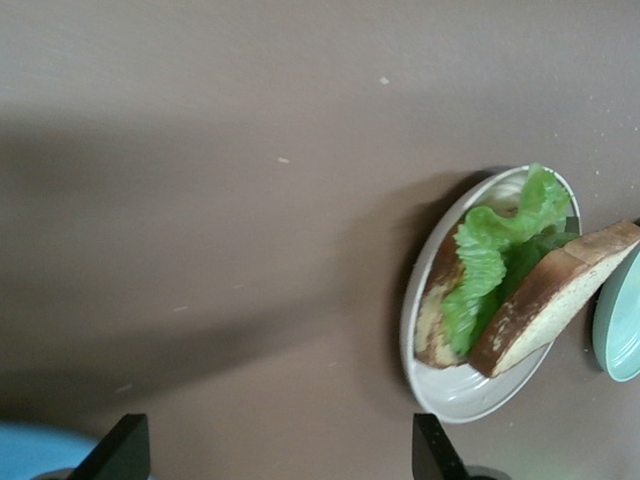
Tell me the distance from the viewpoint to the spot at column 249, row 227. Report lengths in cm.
23.2

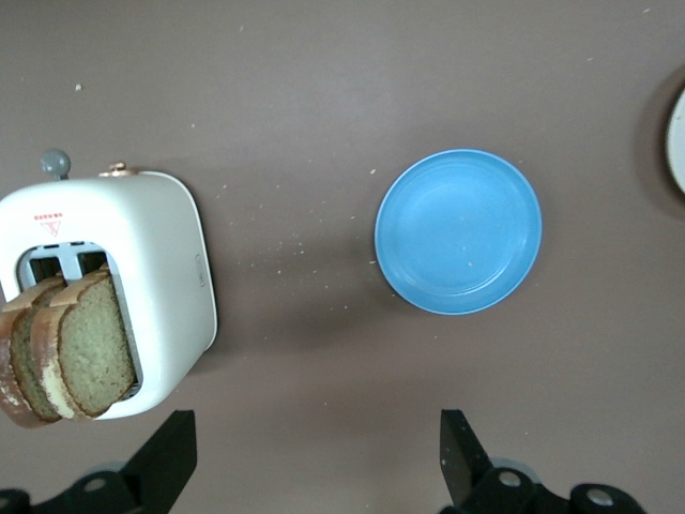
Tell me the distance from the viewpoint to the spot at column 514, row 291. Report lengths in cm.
53.3

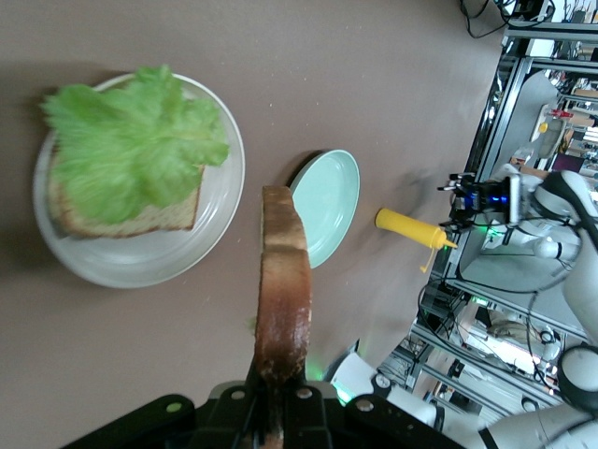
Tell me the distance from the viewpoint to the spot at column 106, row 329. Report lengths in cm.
37.5

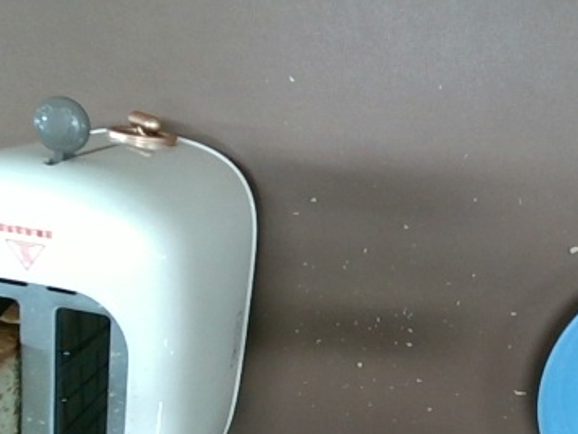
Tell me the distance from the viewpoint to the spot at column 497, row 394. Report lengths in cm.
43.1

